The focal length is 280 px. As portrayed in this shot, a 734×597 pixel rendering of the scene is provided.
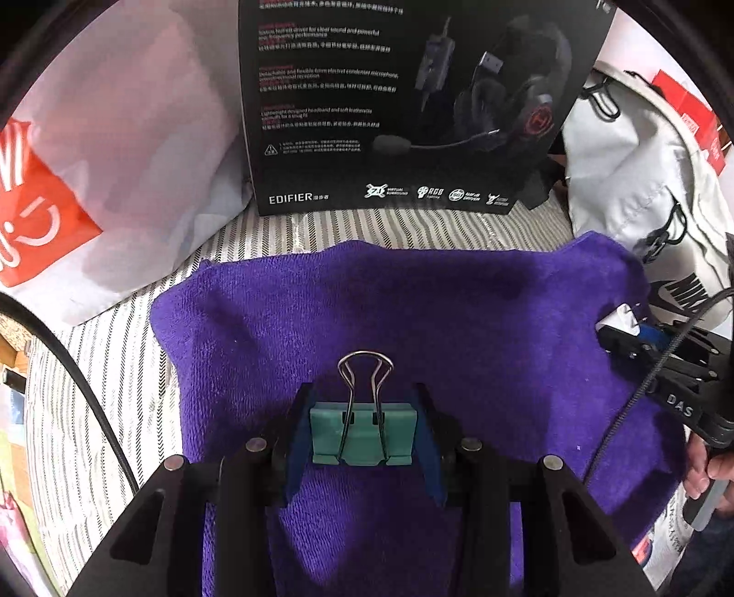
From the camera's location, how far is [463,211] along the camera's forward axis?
0.207 meters

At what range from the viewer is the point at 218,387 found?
3.84 inches

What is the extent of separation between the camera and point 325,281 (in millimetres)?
123

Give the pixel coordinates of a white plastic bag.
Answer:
(128,151)

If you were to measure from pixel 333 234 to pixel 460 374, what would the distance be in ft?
0.383

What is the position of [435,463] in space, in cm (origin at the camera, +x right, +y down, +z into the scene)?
(2.1, 4.1, 7.2)

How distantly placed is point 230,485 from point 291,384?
7.0 cm

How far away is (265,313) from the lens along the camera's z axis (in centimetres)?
12.2

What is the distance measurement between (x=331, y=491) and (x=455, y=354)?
92 mm

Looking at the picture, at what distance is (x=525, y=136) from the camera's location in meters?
0.139

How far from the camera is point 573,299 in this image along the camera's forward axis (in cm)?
16.7

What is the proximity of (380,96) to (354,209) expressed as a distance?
0.287 ft

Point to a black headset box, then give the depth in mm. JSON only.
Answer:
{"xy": [403, 106], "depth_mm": 120}

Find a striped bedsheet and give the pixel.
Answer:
[114, 367]

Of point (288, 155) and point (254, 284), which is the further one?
point (288, 155)

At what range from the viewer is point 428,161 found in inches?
6.24

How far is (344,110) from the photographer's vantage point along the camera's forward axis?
11.9cm

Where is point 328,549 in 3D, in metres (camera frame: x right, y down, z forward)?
(-0.015, 0.102, 0.094)

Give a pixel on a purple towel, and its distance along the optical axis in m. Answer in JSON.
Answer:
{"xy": [458, 321], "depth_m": 0.151}

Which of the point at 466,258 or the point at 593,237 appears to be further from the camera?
the point at 593,237

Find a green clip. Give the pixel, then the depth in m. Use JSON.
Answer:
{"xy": [363, 434], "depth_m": 0.103}

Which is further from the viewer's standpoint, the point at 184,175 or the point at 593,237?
the point at 593,237
